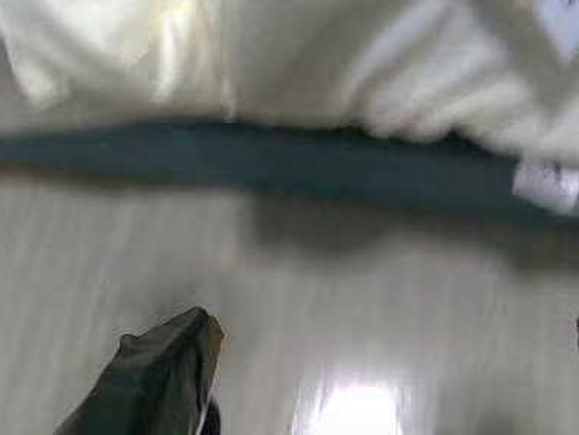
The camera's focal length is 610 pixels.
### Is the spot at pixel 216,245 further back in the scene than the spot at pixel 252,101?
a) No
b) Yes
b)

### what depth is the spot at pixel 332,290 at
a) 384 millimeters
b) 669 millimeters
b)

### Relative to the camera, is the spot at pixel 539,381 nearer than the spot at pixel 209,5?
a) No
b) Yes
a)

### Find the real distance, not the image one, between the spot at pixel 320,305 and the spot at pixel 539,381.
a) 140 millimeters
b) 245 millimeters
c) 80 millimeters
b)

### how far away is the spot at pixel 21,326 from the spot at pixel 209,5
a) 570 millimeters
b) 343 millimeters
a)

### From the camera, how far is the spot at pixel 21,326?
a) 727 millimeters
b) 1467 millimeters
a)

